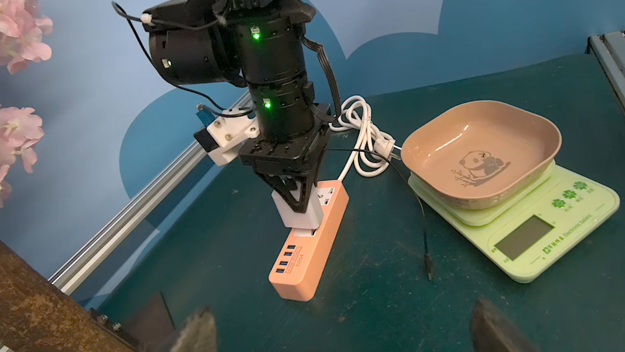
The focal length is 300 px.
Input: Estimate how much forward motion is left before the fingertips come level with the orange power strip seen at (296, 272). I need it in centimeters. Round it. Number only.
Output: 17
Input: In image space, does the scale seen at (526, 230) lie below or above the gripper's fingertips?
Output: above
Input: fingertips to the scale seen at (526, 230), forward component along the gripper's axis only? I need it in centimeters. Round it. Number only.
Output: 16
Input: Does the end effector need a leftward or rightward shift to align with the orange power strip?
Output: left
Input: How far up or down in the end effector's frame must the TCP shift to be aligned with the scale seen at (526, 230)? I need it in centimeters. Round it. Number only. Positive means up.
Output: -12
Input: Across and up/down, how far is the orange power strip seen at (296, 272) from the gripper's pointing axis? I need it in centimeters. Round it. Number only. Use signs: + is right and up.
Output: -5, -19
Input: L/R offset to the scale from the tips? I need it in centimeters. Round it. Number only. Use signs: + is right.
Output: +18
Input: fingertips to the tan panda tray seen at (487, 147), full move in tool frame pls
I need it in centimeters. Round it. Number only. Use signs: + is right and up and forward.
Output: +17, -9, +25
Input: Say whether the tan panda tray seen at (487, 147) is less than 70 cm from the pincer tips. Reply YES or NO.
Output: YES
